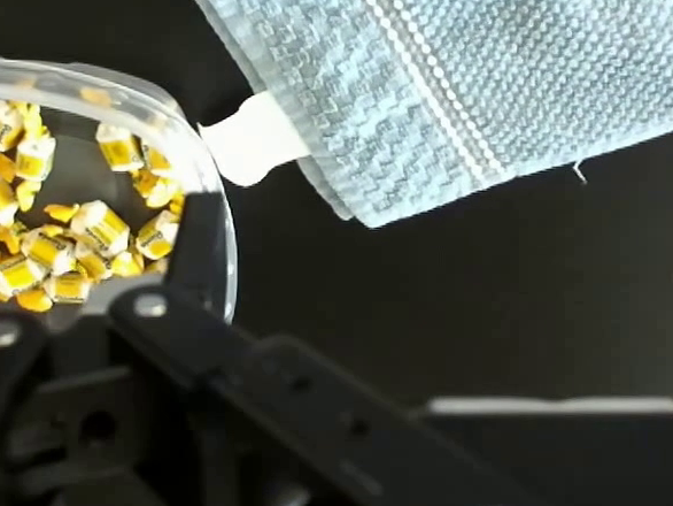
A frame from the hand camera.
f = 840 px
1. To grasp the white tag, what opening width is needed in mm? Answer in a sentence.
My estimate is 37 mm.
